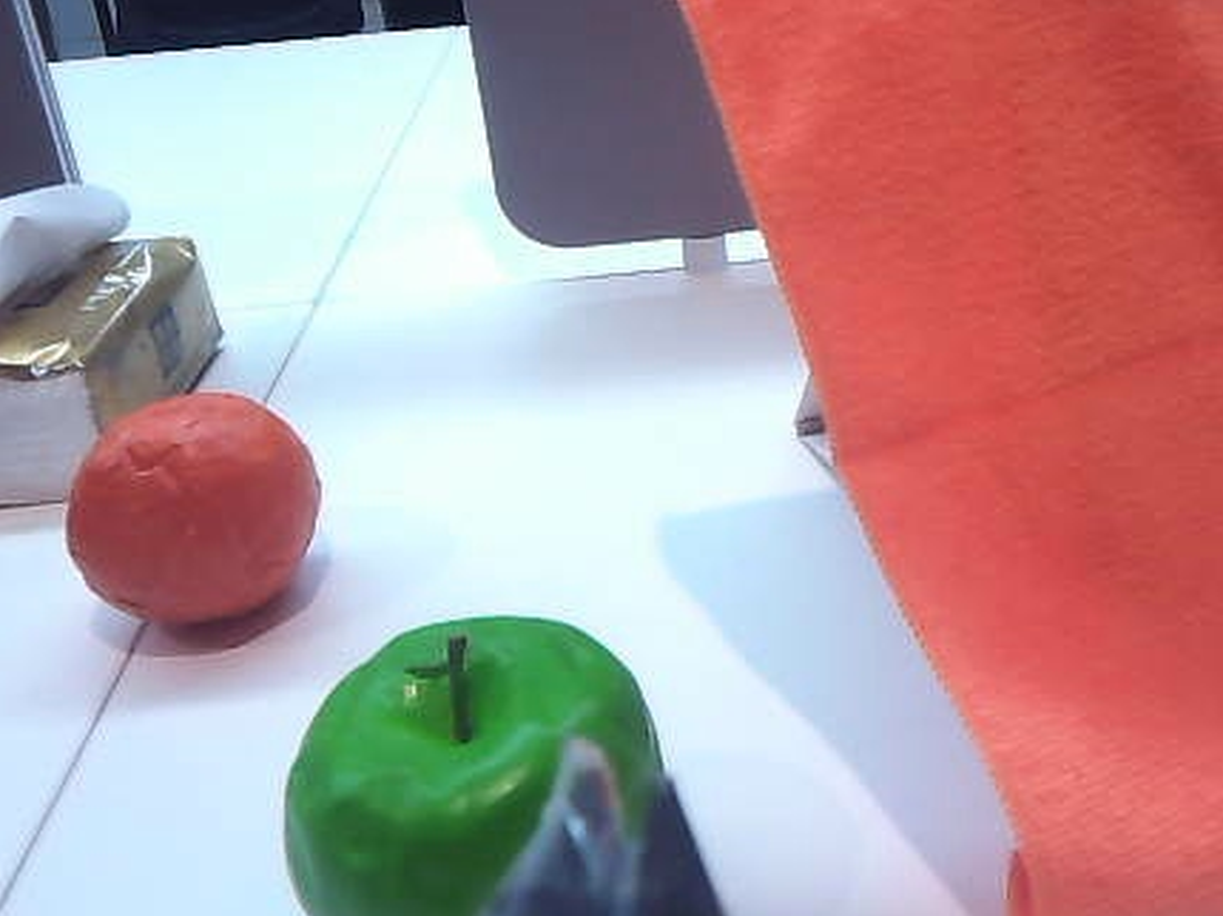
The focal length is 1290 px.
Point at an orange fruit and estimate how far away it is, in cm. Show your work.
Pixel: (194, 510)
Edges: (193, 393), (193, 627)
Apparent span = 627 - 393 = 234 px
Physical span ≈ 7.2 cm
Depth = focal length × physical span / apparent span = 1290 × 7.2 / 234 = 39.7 cm
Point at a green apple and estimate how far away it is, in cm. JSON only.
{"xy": [453, 775], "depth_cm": 25.8}
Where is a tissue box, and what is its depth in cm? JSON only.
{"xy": [27, 362], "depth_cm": 47.9}
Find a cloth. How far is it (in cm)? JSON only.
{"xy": [1207, 337], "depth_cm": 30.3}
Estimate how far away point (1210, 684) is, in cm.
29.4
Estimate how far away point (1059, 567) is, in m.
0.296
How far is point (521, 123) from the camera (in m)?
0.625
